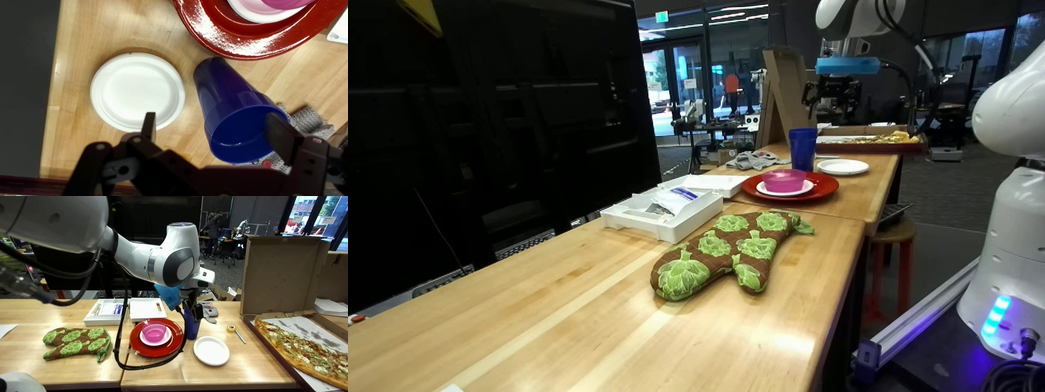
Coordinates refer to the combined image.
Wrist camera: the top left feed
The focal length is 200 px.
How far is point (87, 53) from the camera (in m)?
0.298
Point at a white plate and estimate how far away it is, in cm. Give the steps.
Location: (136, 92)
Edge pixels: (90, 96), (184, 87)
Size in pixels = √((184 - 90)² + (96 - 87)²) = 94 px
Actual size ≈ 15.2 cm
Depth = focal length × actual size / size in pixels = 200 × 15.2 / 94 = 32.3 cm
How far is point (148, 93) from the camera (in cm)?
33.9
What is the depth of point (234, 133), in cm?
26.7
